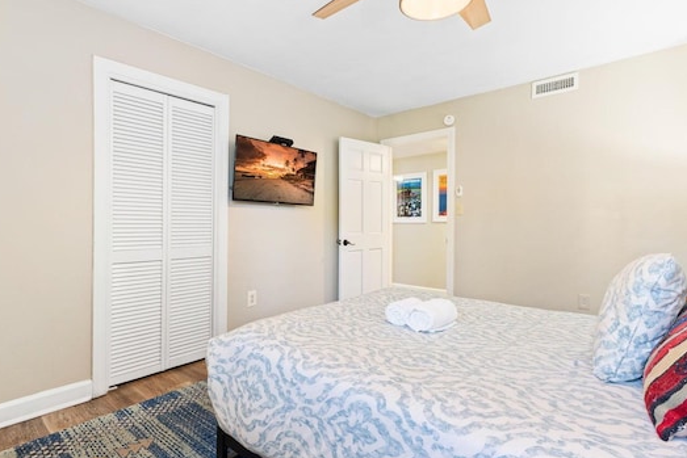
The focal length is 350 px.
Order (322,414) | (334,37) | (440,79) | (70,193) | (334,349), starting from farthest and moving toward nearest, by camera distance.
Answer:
(440,79) → (334,37) → (70,193) → (334,349) → (322,414)

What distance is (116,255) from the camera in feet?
7.59

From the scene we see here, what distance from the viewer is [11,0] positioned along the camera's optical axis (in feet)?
6.37

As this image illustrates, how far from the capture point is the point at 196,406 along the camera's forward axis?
2075 mm

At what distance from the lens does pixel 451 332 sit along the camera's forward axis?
159 cm

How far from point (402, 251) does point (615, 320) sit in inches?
197

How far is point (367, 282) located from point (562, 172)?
7.20 ft

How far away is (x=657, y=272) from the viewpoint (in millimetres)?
1056

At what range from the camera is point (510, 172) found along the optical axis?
3.46m

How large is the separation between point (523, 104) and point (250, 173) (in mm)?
2602

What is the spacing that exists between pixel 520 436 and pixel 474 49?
9.05 ft

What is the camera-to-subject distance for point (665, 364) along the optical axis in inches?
34.9

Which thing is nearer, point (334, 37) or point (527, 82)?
point (334, 37)

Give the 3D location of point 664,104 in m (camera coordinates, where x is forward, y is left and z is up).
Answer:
(2.76, -2.43, 0.94)

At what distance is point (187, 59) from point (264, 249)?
163 cm

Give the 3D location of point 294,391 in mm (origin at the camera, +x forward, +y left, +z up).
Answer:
(1180, 166, -551)

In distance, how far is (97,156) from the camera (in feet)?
7.28

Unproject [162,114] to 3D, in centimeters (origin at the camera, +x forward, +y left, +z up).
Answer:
(255, 131, 82)

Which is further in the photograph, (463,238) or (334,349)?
(463,238)

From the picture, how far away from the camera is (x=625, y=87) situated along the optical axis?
9.55 ft

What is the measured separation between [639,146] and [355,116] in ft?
8.72

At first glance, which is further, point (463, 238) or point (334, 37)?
point (463, 238)

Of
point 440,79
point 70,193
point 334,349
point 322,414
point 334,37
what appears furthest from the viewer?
point 440,79
